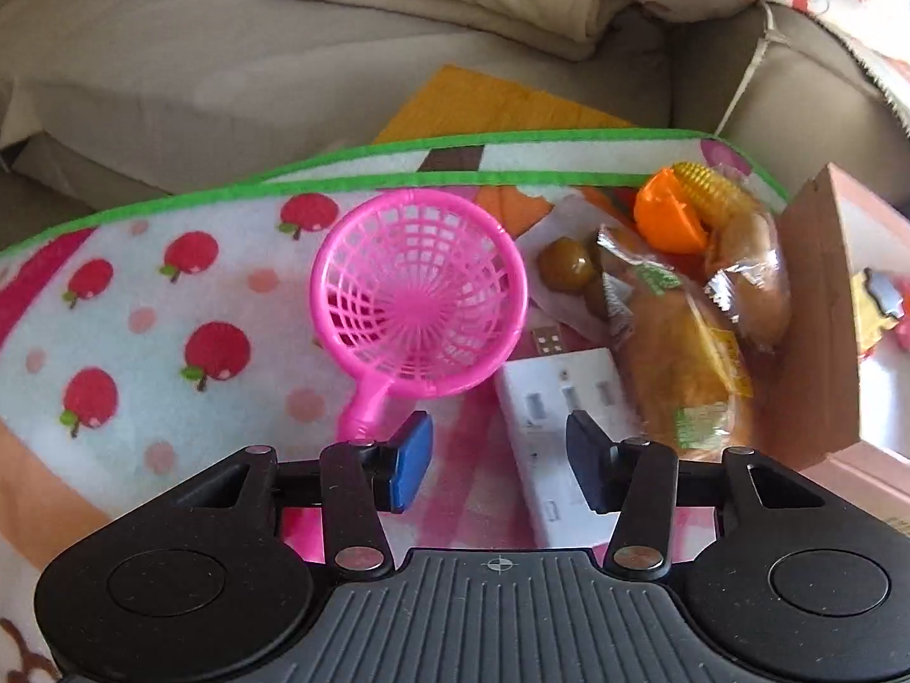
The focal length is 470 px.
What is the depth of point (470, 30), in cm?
48.3
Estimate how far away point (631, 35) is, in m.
0.586
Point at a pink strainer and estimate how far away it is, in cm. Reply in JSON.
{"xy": [421, 299], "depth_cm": 19.4}
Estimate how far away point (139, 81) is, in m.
0.392
